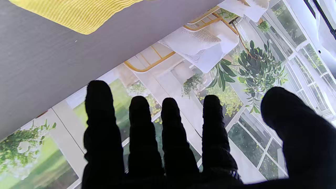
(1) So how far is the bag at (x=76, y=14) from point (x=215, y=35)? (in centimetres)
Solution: 55.9cm
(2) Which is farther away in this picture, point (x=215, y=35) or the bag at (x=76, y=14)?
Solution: point (x=215, y=35)
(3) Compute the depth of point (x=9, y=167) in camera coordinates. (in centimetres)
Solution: 34.6cm
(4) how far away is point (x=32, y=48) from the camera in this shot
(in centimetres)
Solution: 19.4cm
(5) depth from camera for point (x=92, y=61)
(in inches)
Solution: 13.3in
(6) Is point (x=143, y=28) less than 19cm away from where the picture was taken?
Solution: no
